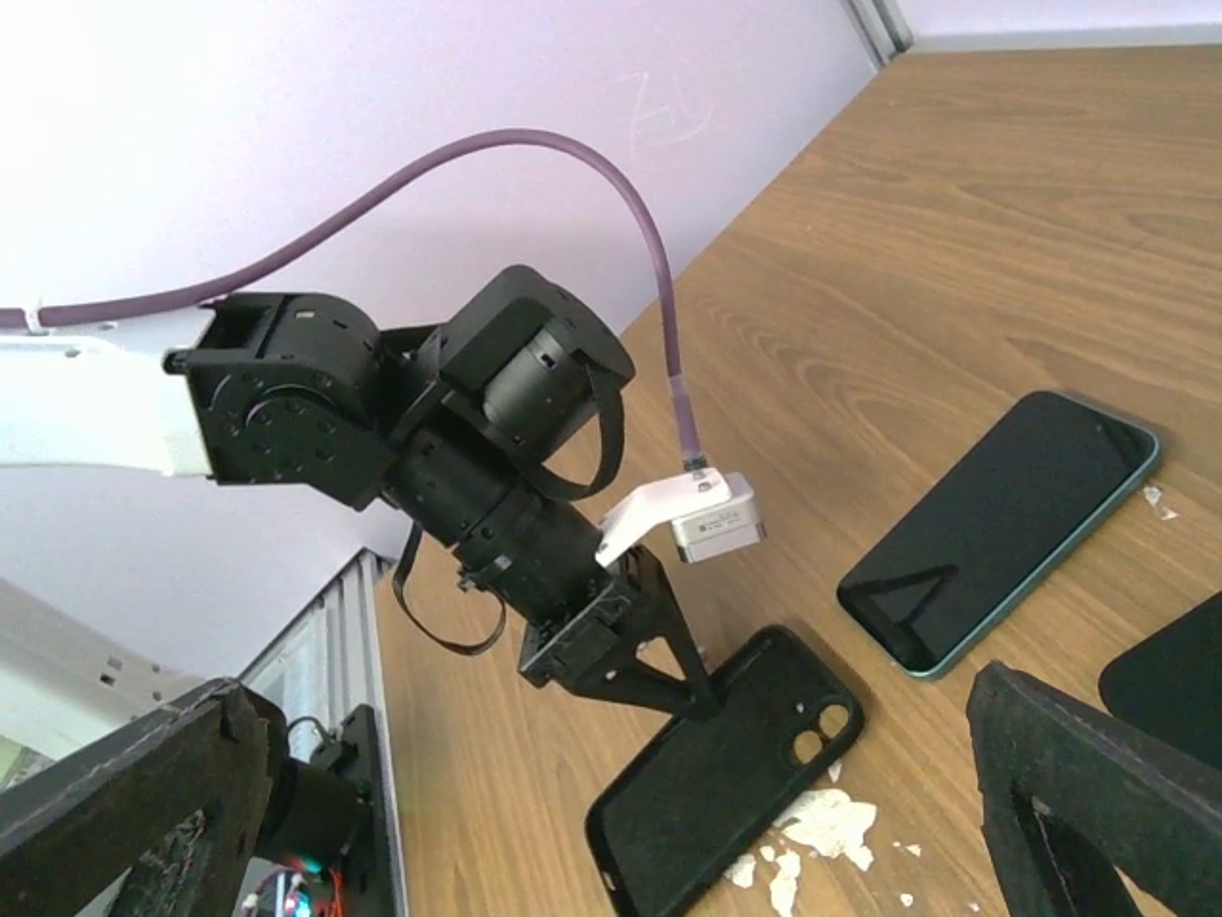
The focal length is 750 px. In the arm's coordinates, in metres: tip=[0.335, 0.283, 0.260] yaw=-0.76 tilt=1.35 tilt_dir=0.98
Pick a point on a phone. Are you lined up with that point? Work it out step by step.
Phone: at (1058, 463)
Where the gripper would land if it went straight down: below the image
Gap right in the image ≈ 0.076 m
Gap up in the image ≈ 0.199 m
Image right, in the arm's axes = (cos(yaw), sin(yaw)) = (cos(-0.76), sin(-0.76)) = (0.725, -0.689)
Image up, in the arm's axes = (-sin(yaw), cos(yaw)) = (0.689, 0.725)
Move = gap right × image right + gap up × image up = 0.076 × (0.725, -0.689) + 0.199 × (0.689, 0.725) = (0.192, 0.092) m
New position = tip + move = (0.335, 0.283) + (0.192, 0.092) = (0.527, 0.375) m
Distance to move = √(0.192² + 0.092²) = 0.213 m
Lined up (within 0.02 m)? 0.213 ≥ 0.02, so no
